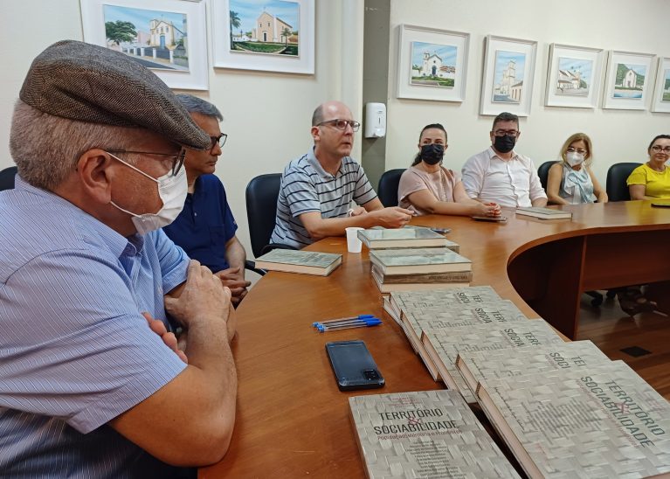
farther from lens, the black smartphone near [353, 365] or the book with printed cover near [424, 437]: black smartphone
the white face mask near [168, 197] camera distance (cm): 88.1
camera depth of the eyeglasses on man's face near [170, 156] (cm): 84.9
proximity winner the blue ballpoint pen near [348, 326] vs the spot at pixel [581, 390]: spot at pixel [581, 390]
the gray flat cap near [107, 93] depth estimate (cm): 72.9
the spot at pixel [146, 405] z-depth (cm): 66.6
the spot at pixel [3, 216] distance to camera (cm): 71.2
